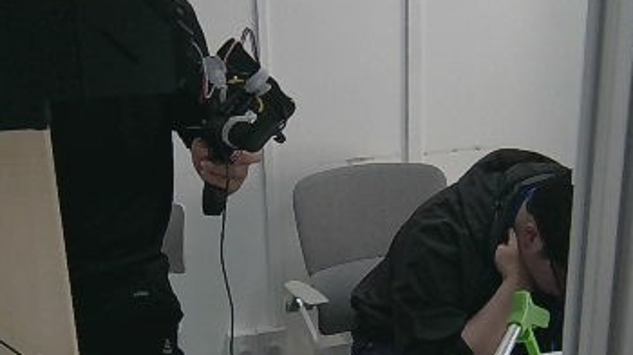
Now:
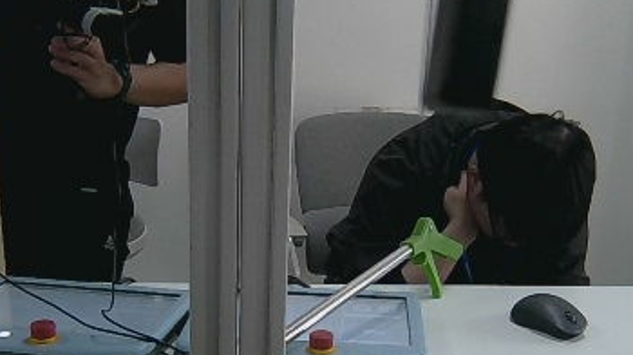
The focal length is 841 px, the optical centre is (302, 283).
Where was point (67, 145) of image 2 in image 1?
[114, 250]
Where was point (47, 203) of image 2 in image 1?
[98, 314]
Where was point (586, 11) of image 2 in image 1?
[552, 45]
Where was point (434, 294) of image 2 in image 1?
out of view
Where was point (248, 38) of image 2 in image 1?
out of view
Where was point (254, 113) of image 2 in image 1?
out of view
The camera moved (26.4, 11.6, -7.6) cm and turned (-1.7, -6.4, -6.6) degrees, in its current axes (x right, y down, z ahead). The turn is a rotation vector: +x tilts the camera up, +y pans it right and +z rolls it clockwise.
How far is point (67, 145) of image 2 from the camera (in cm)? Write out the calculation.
Same point in image 1: (114, 250)
Lens distortion: small
Corrected for the turn = (114, 250) rotated by (1.7, 6.4, 6.6) degrees = (217, 210)
Shift in x = 217 − 67 = 150 px
Pixels from centre = 217 − 302 = -85 px
Depth = (focal length × move right − pixels from centre × move ahead) ÷ shift = (841 × 26.4 − (-85) × (-7.6)) ÷ 150 = (22202.4 − 646) ÷ 150 = 21556.4 ÷ 150 = 143.7 cm
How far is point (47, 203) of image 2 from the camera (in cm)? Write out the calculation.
Same point in image 1: (98, 314)
Lens distortion: small
Corrected for the turn = (98, 314) rotated by (1.7, 6.4, 6.6) degrees = (194, 271)
Shift in x = 194 − 47 = 147 px
Pixels from centre = 194 − 302 = -108 px
Depth = (focal length × move right − pixels from centre × move ahead) ÷ shift = (841 × 26.4 − (-108) × (-7.6)) ÷ 147 = (22202.4 − 820.8) ÷ 147 = 21381.6 ÷ 147 = 145.5 cm
